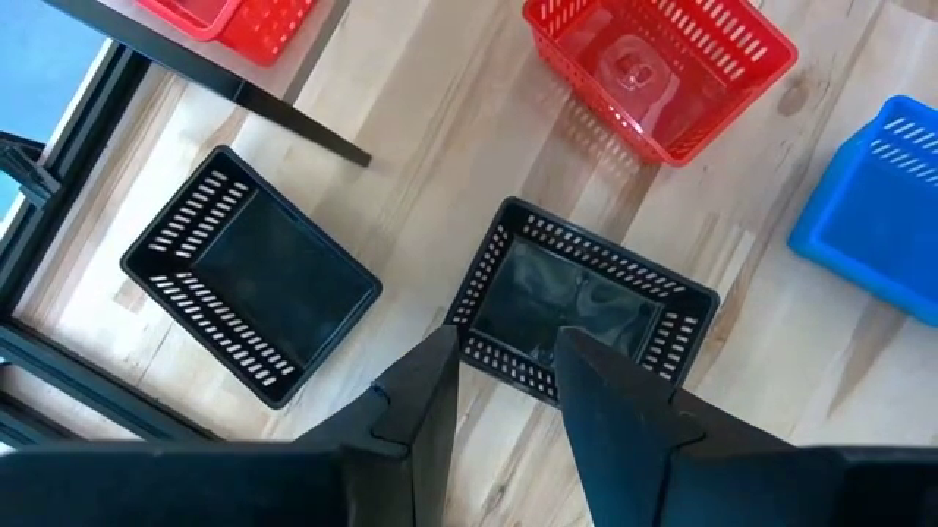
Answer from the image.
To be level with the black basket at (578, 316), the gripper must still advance 0.23 meters.
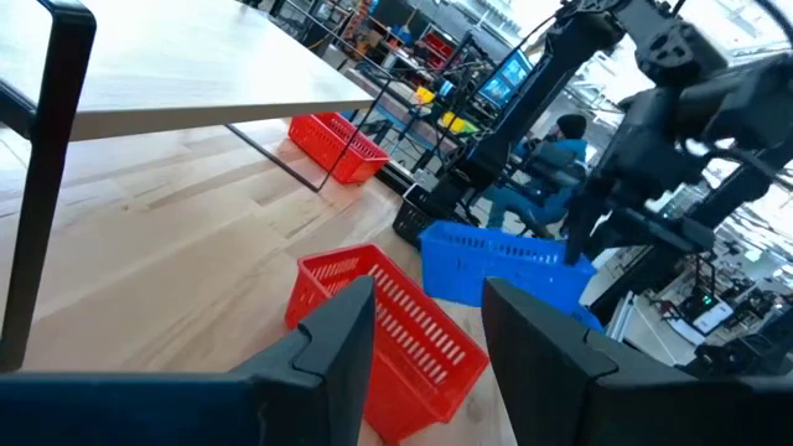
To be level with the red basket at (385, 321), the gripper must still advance 0.23 meters.
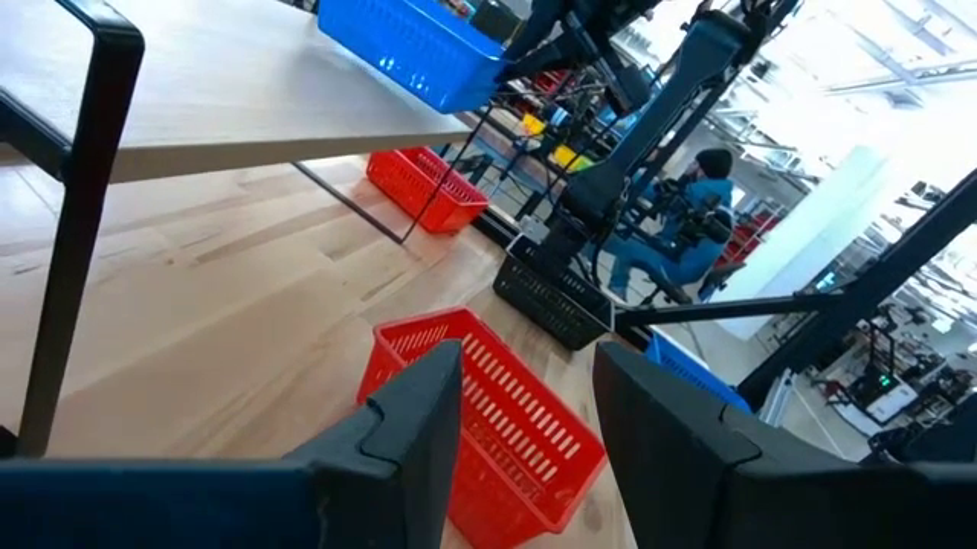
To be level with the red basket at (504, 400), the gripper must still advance 0.22 meters.
